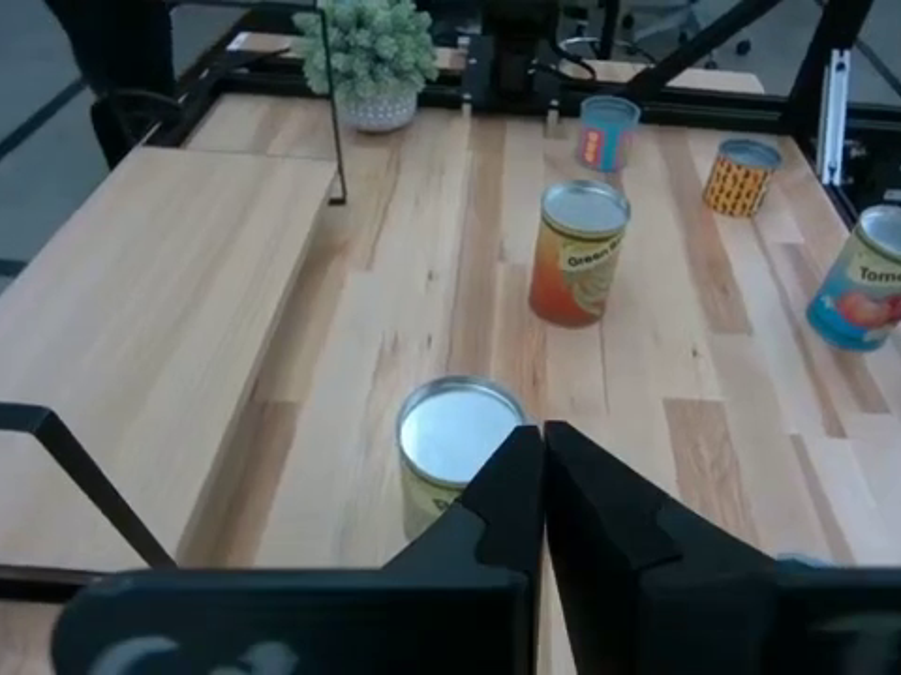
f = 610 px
Does nudging the orange can at pixel 586,209 on its left side, as the camera sees it, move it farther or closer, relative to the shelved can at pixel 900,246?
[A] farther [B] closer
-> B
Hauling the orange can at pixel 586,209 over to the shelved can at pixel 900,246, which side of the orange can at pixel 586,209 is the leading side, right or left?
[A] left [B] right
-> B
